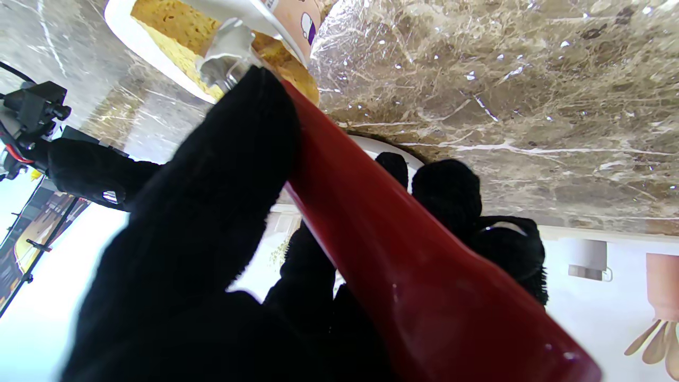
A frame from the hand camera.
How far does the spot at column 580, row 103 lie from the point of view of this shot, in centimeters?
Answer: approx. 23.7 cm
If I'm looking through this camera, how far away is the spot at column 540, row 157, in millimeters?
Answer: approx. 319 mm
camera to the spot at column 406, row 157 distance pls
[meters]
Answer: approx. 0.361 m
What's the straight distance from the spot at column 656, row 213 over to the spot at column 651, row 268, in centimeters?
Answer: approx. 15.9 cm
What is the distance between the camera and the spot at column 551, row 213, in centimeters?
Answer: approx. 43.9 cm
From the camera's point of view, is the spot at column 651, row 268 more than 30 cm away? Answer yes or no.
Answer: yes
